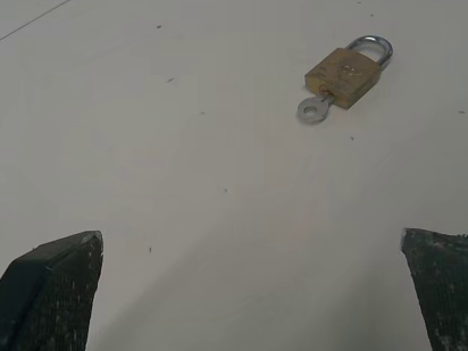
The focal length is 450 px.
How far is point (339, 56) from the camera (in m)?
0.200
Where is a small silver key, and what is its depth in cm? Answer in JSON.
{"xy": [312, 109], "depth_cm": 19.9}
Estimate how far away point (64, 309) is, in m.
0.078
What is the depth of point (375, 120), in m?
0.188
